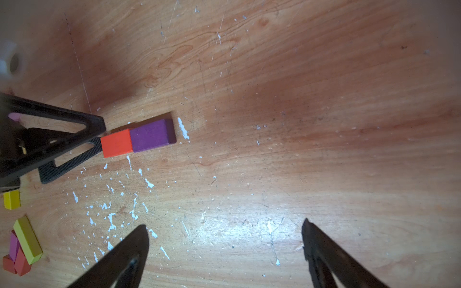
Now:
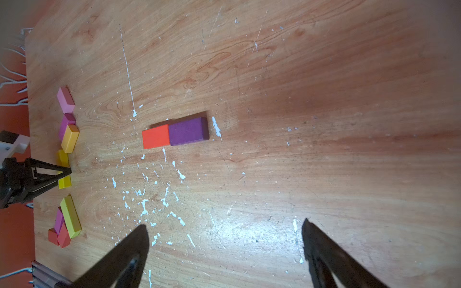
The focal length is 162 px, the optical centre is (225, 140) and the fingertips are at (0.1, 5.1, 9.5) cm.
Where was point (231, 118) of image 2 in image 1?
[198, 118]
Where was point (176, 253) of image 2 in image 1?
[150, 268]
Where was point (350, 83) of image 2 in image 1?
[316, 76]
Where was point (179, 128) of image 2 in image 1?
[142, 132]
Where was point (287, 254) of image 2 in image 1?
[263, 257]
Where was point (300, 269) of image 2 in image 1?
[277, 271]
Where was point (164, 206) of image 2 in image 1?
[133, 219]
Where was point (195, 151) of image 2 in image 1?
[162, 156]
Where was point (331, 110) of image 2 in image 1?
[299, 105]
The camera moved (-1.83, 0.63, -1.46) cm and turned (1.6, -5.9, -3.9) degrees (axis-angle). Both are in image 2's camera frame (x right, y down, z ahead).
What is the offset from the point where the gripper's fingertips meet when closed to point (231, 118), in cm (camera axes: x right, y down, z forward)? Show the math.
In image 1: (198, 118)
Lens distortion: small
Corrected for the turn = (198, 118) rotated by (-1.6, 5.9, 3.9) degrees = (216, 122)
Disparity in x = 216 - 231 = -15 px
Pixels from centre = 216 - 225 = -9 px
Depth = (focal length * move right - pixels from centre * move ahead) / disparity = (162 * (-1.83) - (-9) * (-1.46)) / (-15) = (-296.46 - 13.14) / (-15) = -309.6 / (-15) = 20.6 cm
Right of the camera = (x - centre x) * depth / focal length = (231 - 225) * 20.6 / 162 = 0.8 cm
Down from the camera = (y - centre y) * depth / focal length = (118 - 140) * 20.6 / 162 = -2.8 cm
Offset = (right, down, depth) - fingertips = (0.8, -2.8, 20.6) - (0.1, 5.1, 9.5) = (0.7, -7.9, 11.1) cm
If I closed now, would that point be between the fingertips? no
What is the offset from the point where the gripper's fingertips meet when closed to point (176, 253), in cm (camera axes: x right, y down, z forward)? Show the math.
In image 1: (150, 268)
Lens distortion: small
Corrected for the turn = (150, 268) rotated by (-1.6, 5.9, 3.9) degrees = (160, 265)
Disparity in x = 160 - 176 = -16 px
Pixels from centre = 160 - 225 = -65 px
Depth = (focal length * move right - pixels from centre * move ahead) / disparity = (162 * (-1.83) - (-65) * (-1.46)) / (-16) = (-296.46 - 94.9) / (-16) = -391.36 / (-16) = 24.5 cm
Right of the camera ~ -7.4 cm
Down from the camera ~ 16.0 cm
Offset = (right, down, depth) - fingertips = (-7.4, 16.0, 24.5) - (0.1, 5.1, 9.5) = (-7.5, 10.9, 15.0) cm
If I closed now, would that point be between the fingertips? no
